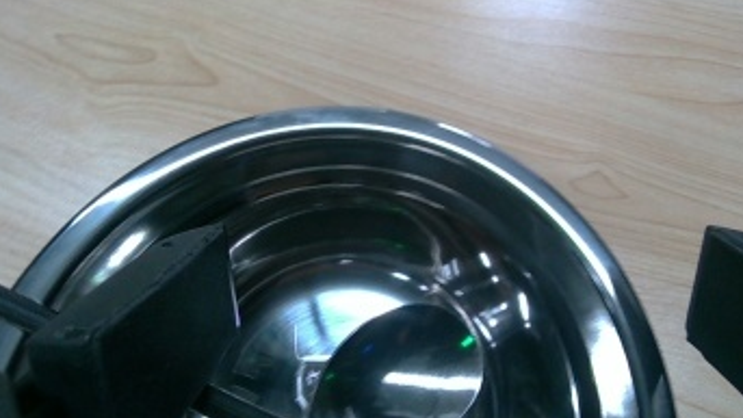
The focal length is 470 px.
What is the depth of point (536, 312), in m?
0.121
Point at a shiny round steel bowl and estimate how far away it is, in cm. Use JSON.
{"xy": [382, 213], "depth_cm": 13.0}
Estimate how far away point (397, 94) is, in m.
0.180
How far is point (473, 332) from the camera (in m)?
0.132
